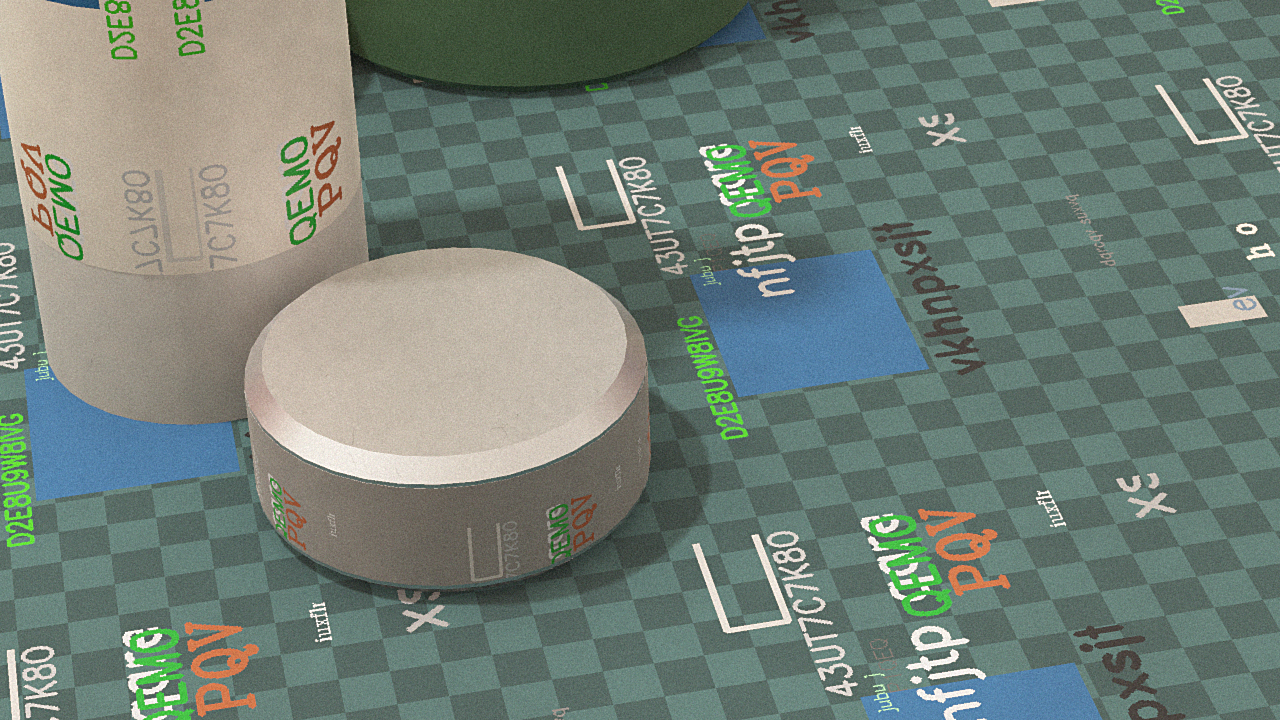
* **d(the surface at (x=54, y=515), the can seen at (x=449, y=419)) (centimeters):** 9.6
* **the surface at (x=661, y=179) distance from the surface at (x=875, y=173) (centimeters):** 5.3
* **sensor-to-can seen at (x=449, y=419) distance (centimeters):** 67.2
* **the surface at (x=222, y=108) depth (centimeters):** 69.0
* **camera-to-surface at (x=189, y=500) distance (centimeters):** 71.1
* **camera range to the surface at (x=54, y=515) (centimeters):** 70.8
* **larger camera distance the surface at (x=875, y=173) or the surface at (x=121, y=9):** surface at (x=875, y=173)
